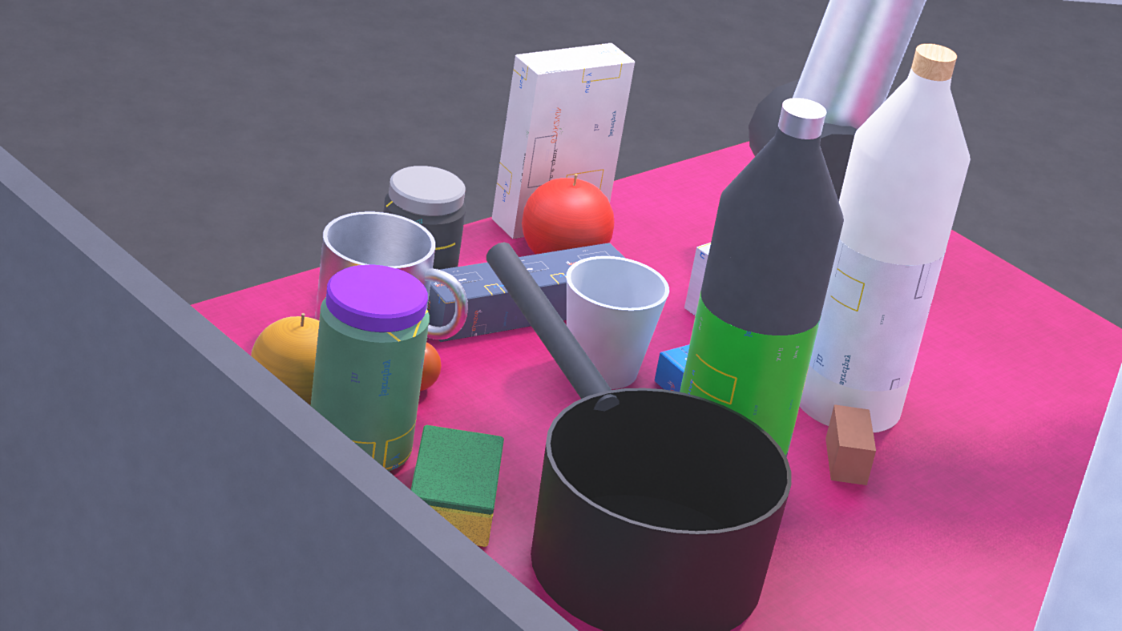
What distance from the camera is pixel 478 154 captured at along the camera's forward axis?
3.423m

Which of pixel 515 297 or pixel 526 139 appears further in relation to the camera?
pixel 526 139

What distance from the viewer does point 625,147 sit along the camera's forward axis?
351.9 cm

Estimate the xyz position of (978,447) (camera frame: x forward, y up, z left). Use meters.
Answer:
(1.725, -0.105, -0.332)

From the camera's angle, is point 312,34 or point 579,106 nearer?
point 579,106

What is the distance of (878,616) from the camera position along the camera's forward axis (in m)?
1.519

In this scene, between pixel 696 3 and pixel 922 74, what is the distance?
252.5 cm

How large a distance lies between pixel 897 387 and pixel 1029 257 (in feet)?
5.769

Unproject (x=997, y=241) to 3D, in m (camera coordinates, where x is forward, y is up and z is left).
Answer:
(3.425, 0.117, -0.689)

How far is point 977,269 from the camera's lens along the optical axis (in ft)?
6.500

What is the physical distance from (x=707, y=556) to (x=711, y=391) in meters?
0.169

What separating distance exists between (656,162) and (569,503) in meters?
2.090

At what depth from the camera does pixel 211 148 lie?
3313mm

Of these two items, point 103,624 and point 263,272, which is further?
point 263,272

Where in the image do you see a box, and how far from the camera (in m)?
(561,124), 1.864 m

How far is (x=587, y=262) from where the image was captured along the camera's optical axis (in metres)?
1.725

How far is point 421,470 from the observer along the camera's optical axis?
1.529m

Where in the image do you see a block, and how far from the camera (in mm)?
[850, 444], 1642 mm

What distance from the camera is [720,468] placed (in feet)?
5.129
